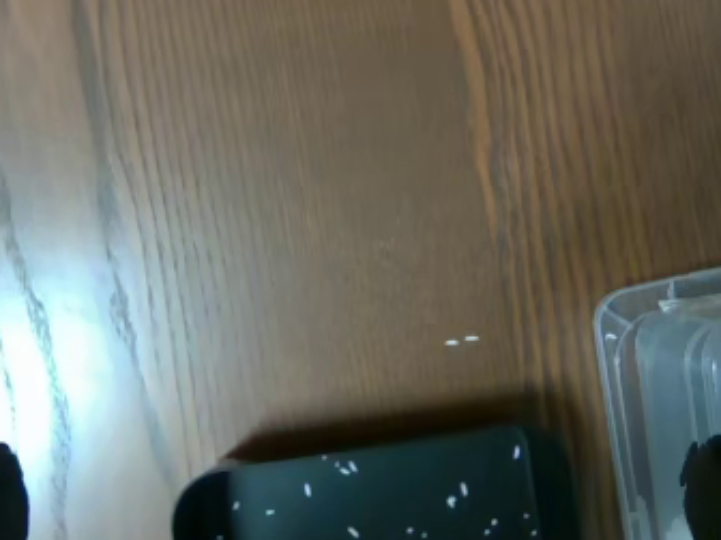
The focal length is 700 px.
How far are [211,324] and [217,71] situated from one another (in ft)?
0.430

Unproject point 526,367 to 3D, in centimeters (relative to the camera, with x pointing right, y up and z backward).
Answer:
(8.7, -5.1, -37.2)

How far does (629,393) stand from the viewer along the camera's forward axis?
0.373m

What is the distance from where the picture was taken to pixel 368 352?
1.203 feet

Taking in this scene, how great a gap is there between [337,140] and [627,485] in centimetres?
23.8

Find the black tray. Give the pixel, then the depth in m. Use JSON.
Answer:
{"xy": [222, 528], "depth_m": 0.365}

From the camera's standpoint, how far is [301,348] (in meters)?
0.364

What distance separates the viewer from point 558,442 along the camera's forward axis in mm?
374

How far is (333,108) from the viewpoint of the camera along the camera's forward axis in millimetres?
359

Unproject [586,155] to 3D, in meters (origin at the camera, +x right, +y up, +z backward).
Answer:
(0.120, 0.061, -0.368)

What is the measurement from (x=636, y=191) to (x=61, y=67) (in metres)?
0.308

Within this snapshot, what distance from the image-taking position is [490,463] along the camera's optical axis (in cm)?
37.1

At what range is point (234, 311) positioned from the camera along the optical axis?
36.2 cm

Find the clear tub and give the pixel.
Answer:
(627,358)

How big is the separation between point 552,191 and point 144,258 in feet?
0.707

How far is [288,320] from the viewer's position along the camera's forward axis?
36.3 cm
